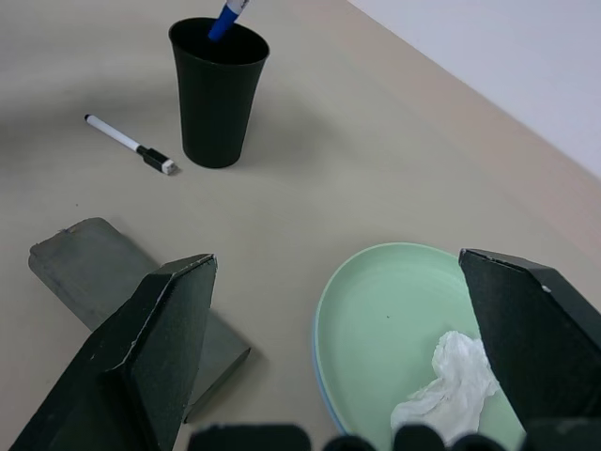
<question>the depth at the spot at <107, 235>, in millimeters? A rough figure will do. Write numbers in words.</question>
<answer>Two hundred sixty-six millimetres.</answer>
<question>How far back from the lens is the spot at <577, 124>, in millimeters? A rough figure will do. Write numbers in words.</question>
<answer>Five hundred seventy-six millimetres.</answer>
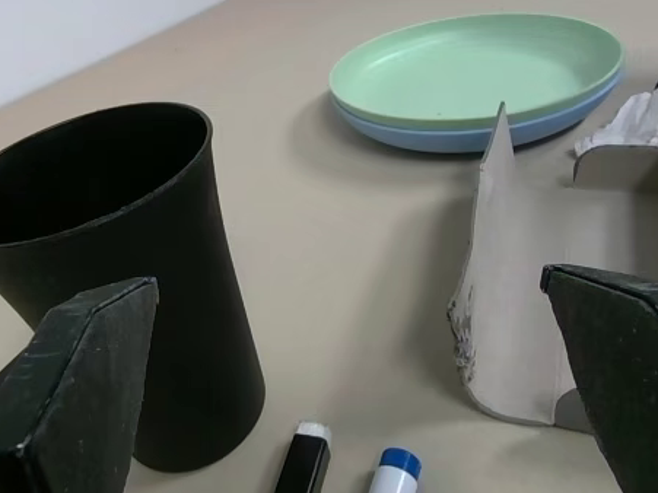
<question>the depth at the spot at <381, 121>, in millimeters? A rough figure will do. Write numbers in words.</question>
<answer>Three hundred fifty-five millimetres.</answer>
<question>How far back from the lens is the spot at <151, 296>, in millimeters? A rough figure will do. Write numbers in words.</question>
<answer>One hundred one millimetres.</answer>
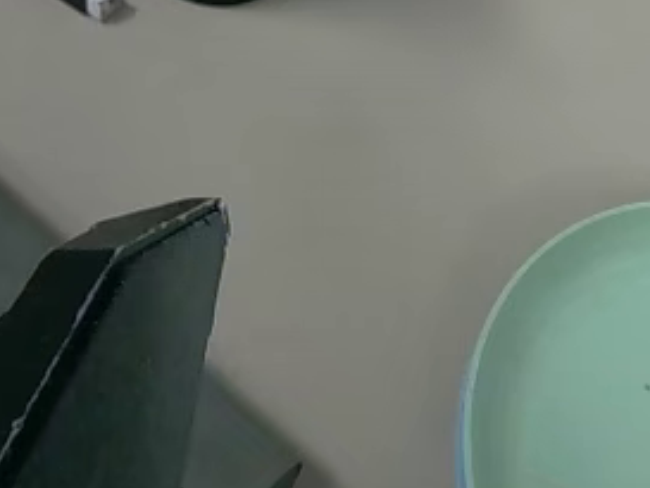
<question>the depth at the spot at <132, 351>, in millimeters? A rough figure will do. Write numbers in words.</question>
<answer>Eighty-one millimetres.</answer>
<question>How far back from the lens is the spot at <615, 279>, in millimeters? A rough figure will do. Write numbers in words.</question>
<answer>Three hundred twelve millimetres.</answer>
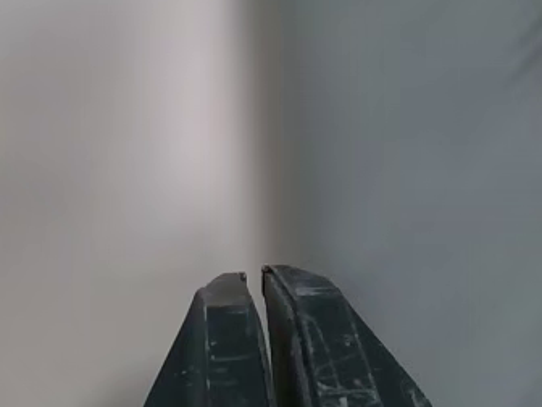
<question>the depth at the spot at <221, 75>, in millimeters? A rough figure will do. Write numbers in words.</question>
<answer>One hundred sixty millimetres.</answer>
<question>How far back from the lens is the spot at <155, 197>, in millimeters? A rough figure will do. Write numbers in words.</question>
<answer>One hundred fifty-six millimetres.</answer>
